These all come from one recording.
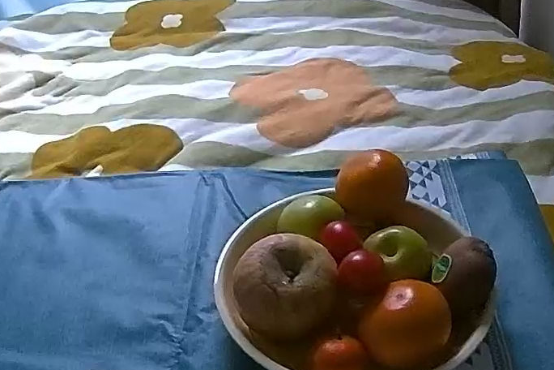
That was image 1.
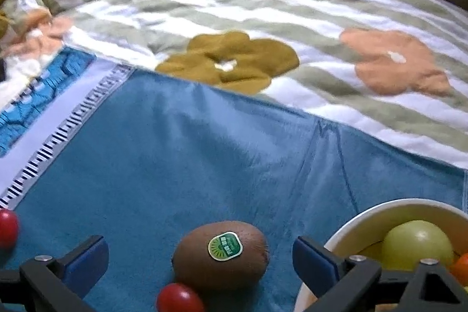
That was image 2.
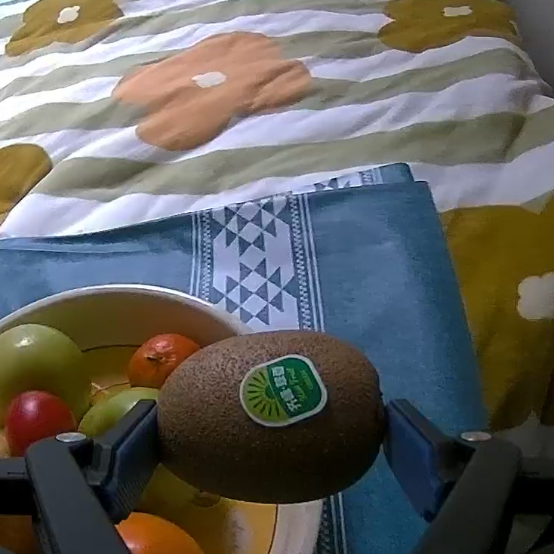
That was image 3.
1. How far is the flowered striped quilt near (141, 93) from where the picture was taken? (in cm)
Around 78.6 cm.
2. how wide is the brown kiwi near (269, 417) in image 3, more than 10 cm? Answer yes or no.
no
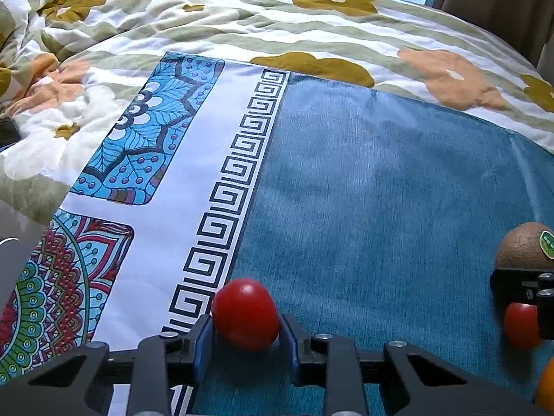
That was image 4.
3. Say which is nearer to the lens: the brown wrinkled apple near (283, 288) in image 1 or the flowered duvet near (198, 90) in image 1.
The brown wrinkled apple, I think.
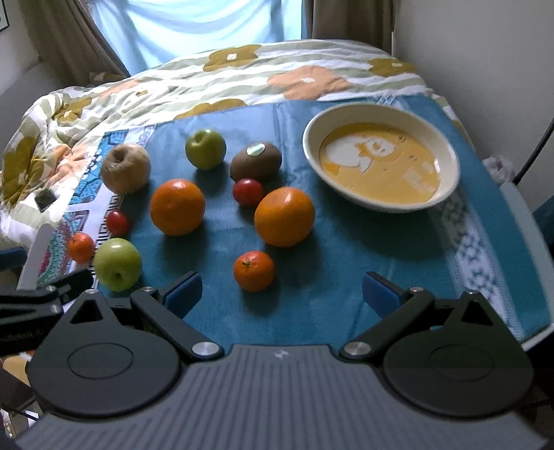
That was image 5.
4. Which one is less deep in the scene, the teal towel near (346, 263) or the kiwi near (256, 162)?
The teal towel.
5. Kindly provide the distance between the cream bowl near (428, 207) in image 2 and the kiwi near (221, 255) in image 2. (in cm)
16.3 cm or so.
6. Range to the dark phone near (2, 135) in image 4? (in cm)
Looks like 55.5 cm.
